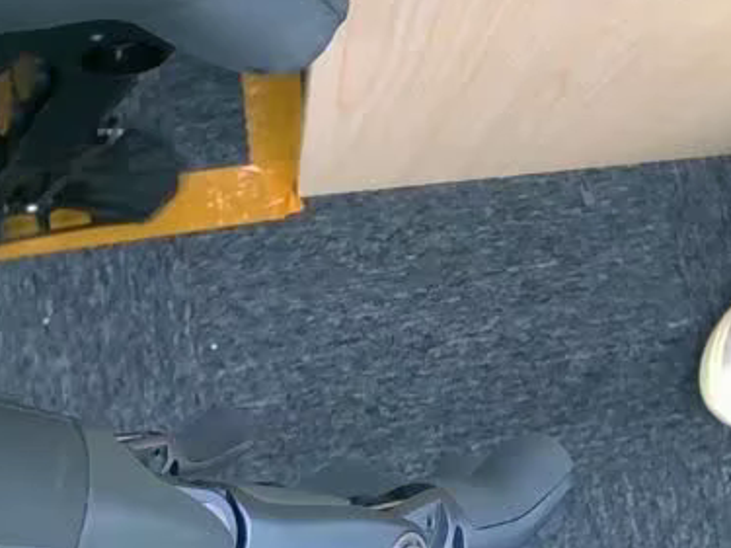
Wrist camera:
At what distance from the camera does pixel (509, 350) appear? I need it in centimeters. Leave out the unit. 83.6
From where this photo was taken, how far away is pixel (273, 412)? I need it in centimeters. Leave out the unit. 79.8
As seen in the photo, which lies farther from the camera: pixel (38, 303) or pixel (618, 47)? pixel (38, 303)
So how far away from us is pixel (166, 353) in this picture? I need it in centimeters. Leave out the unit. 79.4
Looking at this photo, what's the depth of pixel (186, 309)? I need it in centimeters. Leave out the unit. 80.3
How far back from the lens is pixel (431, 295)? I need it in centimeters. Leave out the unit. 83.5
